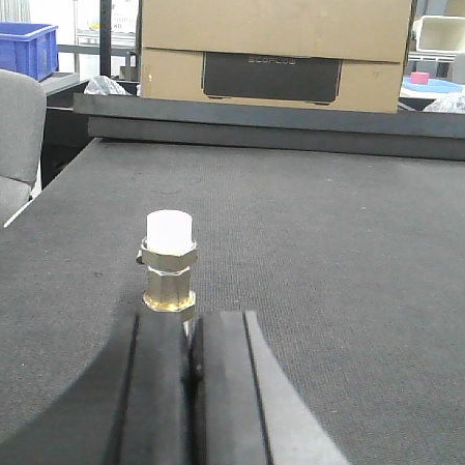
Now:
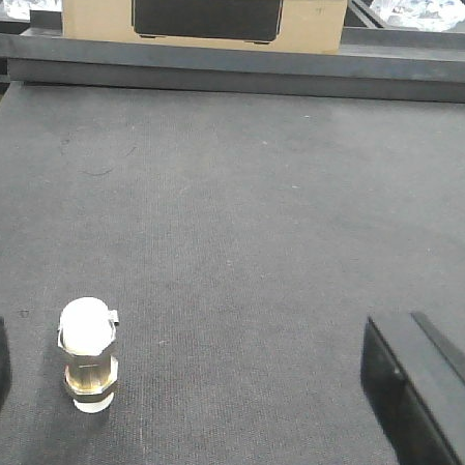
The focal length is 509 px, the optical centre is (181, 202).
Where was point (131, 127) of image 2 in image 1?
[198, 167]
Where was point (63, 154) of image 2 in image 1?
[135, 181]
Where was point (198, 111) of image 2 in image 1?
[262, 159]
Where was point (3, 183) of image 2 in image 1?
[80, 196]
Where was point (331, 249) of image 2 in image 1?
[409, 249]
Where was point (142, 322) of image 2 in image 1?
[215, 287]
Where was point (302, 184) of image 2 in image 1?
[372, 207]
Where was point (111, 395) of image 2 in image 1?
[187, 323]
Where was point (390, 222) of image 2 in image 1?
out of view
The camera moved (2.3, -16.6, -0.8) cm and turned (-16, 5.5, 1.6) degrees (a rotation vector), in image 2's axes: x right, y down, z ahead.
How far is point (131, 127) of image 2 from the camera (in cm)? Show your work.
In image 1: (198, 167)
Lens distortion: small
Without the rotation = (198, 167) rotated by (16, -5.5, -1.6) degrees = (145, 17)
Disparity in y = 17 - 127 = -110 px
Pixels from centre = 17 - 202 = -185 px
Depth = (focal length * move down - pixels from centre * move ahead) / disparity = (509 * (-16.6) - (-185) * (-0.8)) / (-110) = (-8449.4 - 148) / (-110) = -8597.4 / (-110) = 78.2 cm
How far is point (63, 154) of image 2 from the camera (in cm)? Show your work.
In image 1: (135, 181)
Lens distortion: small
Without the rotation = (135, 181) rotated by (16, -5.5, -1.6) degrees = (78, 34)
Disparity in y = 34 - 154 = -120 px
Pixels from centre = 34 - 202 = -168 px
Depth = (focal length * move down - pixels from centre * move ahead) / disparity = (509 * (-16.6) - (-168) * (-0.8)) / (-120) = (-8449.4 - 134.4) / (-120) = -8583.8 / (-120) = 71.5 cm
